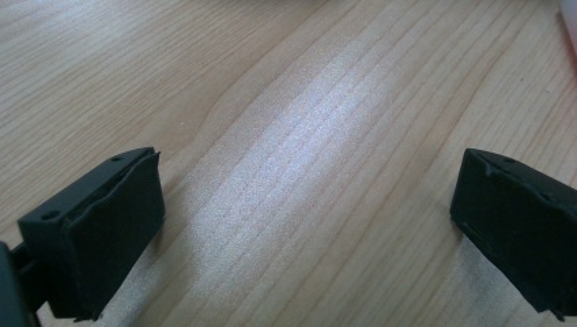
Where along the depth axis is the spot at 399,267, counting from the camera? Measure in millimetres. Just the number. 91
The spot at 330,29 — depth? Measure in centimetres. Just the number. 12.8
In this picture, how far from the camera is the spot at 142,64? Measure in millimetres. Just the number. 119
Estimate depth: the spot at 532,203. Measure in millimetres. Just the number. 63
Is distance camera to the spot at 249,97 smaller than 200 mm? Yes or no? yes
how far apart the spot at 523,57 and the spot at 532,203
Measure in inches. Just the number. 3.6
